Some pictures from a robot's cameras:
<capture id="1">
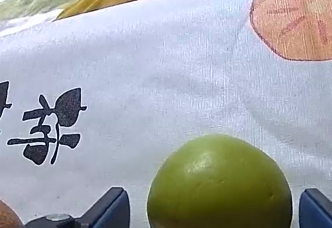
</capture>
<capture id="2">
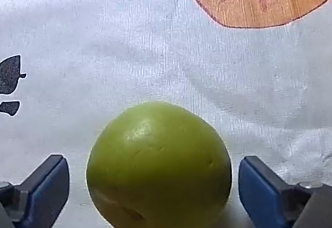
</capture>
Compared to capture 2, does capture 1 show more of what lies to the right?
No
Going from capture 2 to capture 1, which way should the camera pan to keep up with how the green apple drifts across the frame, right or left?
Right
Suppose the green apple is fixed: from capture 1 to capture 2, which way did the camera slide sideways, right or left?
Right
